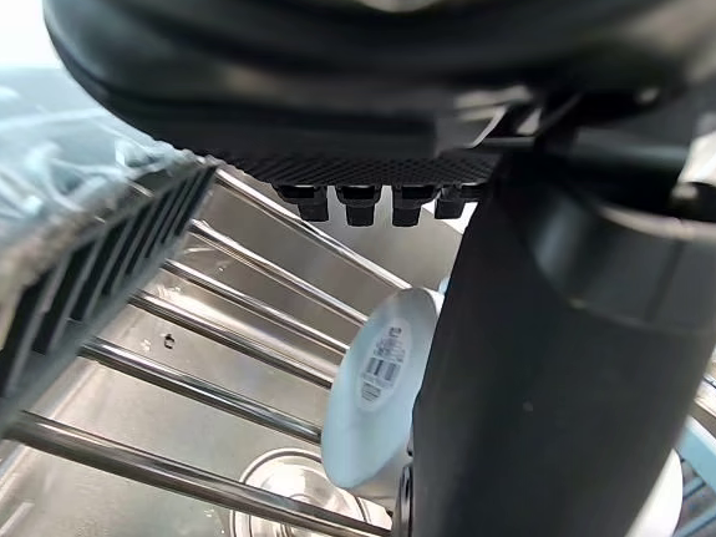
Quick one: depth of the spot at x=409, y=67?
4.2 cm

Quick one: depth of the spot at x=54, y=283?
10.4 cm

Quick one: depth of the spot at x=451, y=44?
4.0 cm

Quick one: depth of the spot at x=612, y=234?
3.9 cm

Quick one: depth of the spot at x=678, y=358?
4.0 cm

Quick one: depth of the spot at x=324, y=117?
4.8 cm

